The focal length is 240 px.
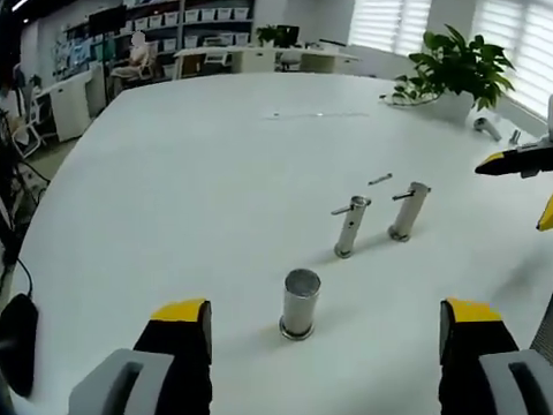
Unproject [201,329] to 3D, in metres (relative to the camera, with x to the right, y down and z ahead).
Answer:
(-0.033, 0.049, 0.088)

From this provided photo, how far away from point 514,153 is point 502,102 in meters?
2.255

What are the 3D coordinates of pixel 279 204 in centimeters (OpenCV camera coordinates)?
(0.3, -0.3, 28.1)

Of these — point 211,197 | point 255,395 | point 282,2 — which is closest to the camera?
point 255,395

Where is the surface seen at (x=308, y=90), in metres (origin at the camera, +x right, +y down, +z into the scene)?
(0.093, -0.383, 0.729)

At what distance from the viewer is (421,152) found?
41.8 centimetres

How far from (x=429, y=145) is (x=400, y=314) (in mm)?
433

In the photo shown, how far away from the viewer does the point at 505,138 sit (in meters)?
0.656

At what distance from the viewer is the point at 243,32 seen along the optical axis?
3951 millimetres

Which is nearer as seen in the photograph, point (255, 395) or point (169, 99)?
point (255, 395)

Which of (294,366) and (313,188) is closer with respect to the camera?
(294,366)

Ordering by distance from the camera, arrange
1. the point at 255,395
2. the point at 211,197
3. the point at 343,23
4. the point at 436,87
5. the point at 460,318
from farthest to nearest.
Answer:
the point at 343,23 → the point at 436,87 → the point at 211,197 → the point at 255,395 → the point at 460,318

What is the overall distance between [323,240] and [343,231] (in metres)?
0.037

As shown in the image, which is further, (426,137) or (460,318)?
(426,137)

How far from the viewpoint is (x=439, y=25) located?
172.4 cm

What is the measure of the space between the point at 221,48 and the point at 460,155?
124.58 inches

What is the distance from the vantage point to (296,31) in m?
2.991

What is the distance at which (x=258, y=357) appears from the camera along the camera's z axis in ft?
0.493

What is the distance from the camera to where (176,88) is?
0.742 meters

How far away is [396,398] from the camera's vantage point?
11.7 cm

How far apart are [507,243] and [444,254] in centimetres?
13.6

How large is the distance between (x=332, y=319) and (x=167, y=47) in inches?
205.50

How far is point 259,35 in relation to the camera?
2683 mm
